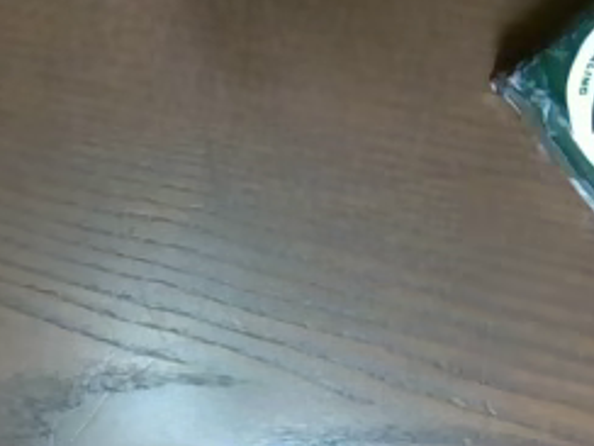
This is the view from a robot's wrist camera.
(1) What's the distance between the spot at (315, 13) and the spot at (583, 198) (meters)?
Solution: 0.102 m.
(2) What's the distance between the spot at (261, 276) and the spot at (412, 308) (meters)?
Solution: 0.051 m.
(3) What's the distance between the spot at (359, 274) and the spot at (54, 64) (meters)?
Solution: 0.124 m.
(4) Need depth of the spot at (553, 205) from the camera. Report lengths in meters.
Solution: 0.267 m.
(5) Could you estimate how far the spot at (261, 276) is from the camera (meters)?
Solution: 0.269 m.
